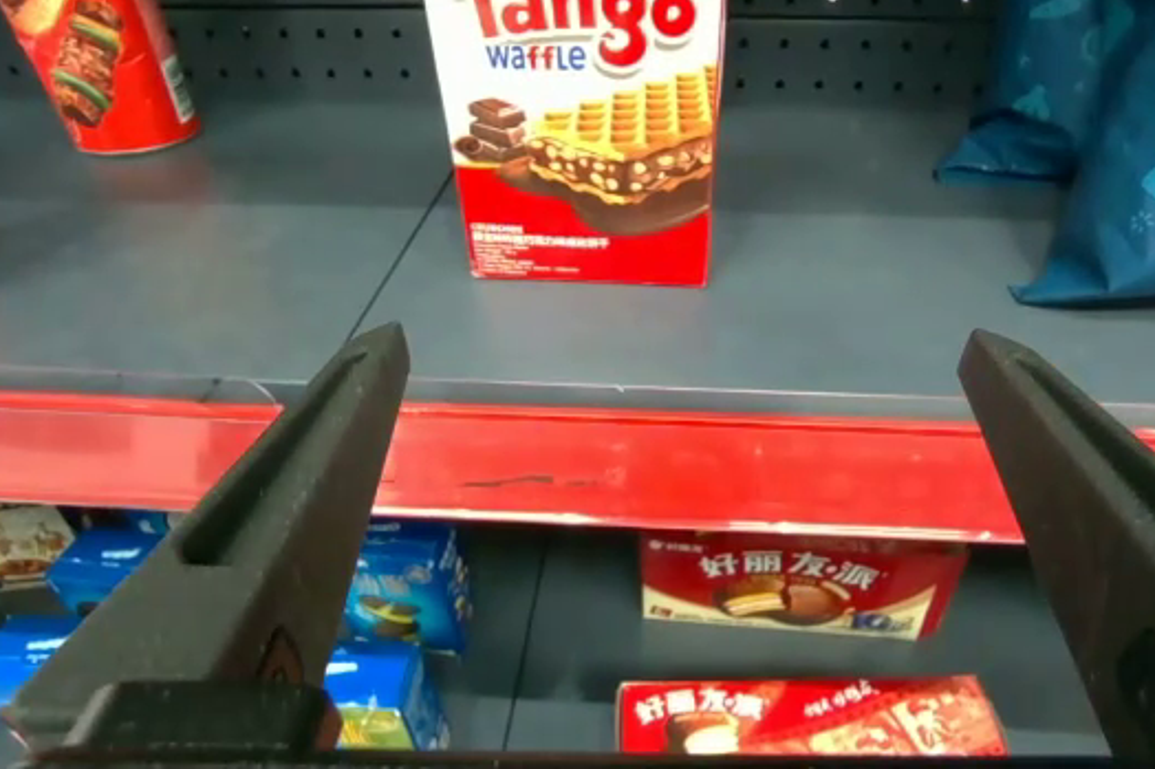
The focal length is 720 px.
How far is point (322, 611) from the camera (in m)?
0.09
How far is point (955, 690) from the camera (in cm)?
48.7
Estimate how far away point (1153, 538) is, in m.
0.08
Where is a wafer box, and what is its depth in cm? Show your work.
Position in the image: (576, 56)
Endpoints: (448, 131), (715, 131)
Apparent size = 715 - 448 = 267 px
Physical size ~ 10.3 cm
Depth = focal length * physical size / apparent size = 720 * 10.3 / 267 = 27.8 cm
